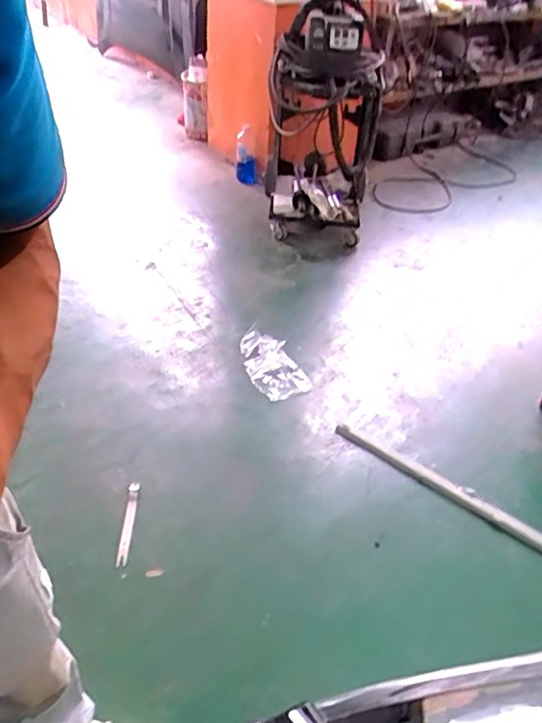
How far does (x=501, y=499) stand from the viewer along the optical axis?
156.3 centimetres

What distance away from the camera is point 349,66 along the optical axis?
72.35 inches

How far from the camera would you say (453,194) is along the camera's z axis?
2550 millimetres

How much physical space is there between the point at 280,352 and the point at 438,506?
2.279 ft

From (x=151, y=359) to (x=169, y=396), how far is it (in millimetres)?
187

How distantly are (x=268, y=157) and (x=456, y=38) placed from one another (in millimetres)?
993

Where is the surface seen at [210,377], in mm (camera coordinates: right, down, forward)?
(-193, 50, 1807)

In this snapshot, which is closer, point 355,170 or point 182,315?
point 182,315

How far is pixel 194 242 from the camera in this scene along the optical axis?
2.385 metres

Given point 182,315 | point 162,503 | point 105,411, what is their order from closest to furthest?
point 162,503
point 105,411
point 182,315

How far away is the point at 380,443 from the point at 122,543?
746 millimetres

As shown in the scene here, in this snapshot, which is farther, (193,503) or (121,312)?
(121,312)

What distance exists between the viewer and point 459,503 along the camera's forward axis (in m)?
1.465

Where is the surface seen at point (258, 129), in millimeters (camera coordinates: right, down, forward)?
(-55, -1013, 2471)

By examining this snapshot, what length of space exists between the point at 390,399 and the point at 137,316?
93.9 cm

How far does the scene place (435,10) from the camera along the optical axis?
7.766 ft

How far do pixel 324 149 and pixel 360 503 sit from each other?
1.601 meters

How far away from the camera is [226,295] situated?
2.168 meters

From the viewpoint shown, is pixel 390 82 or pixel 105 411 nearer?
pixel 105 411

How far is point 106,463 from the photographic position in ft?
4.978

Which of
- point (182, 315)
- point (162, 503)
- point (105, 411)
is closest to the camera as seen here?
point (162, 503)

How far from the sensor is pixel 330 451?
160.3 cm

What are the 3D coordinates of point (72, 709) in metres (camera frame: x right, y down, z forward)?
(-0.317, 0.556, 0.904)
